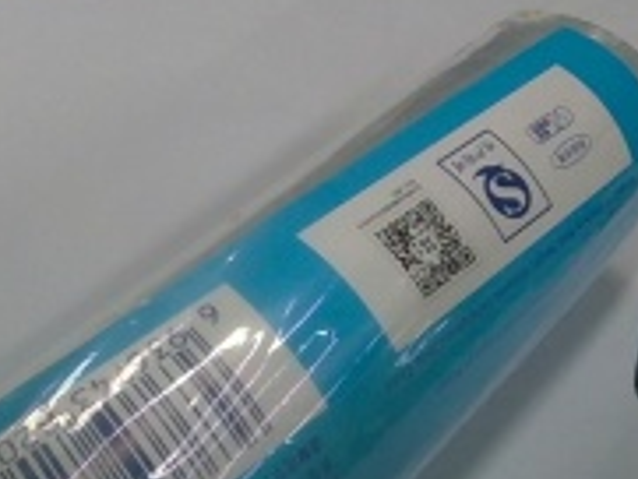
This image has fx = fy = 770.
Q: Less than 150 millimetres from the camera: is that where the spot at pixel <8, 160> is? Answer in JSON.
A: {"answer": false}
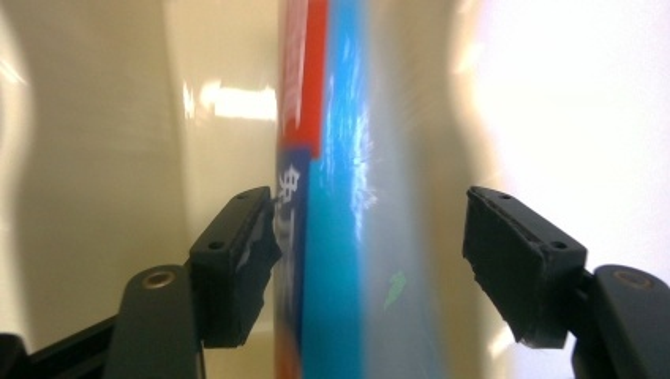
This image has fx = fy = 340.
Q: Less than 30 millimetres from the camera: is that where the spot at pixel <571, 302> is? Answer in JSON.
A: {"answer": false}
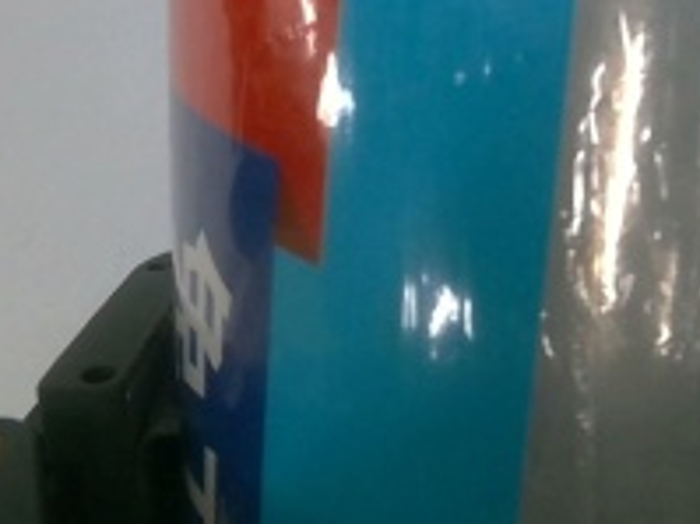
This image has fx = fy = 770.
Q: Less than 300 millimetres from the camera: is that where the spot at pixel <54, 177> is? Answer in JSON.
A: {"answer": true}
